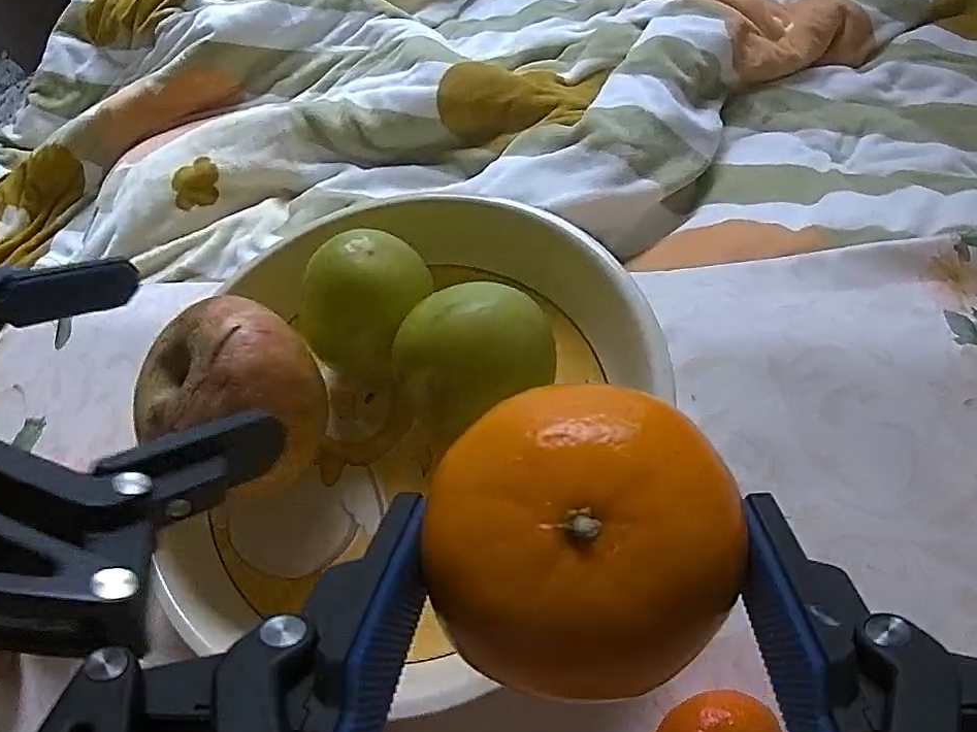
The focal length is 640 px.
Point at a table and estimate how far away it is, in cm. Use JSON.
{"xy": [890, 385], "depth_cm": 22.1}
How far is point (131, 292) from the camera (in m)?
0.190
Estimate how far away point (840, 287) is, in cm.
26.2
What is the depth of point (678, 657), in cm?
9.4
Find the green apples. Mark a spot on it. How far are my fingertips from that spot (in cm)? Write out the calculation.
Where the fingertips would meet: pixel (586, 520), depth ≈ 12.9 cm
Green apples: pixel (422, 319), depth ≈ 19.4 cm
Ahead = object depth - fingertip depth = 19.4 - 12.9 = 6.5 cm
Right of the fingertips ≈ -5.1 cm
Down from the fingertips ≈ -4.5 cm
Total distance = √(ahead² + right² + down²) = √(6.5² + (-5.1)² + (-4.5)²) = 9.4 cm
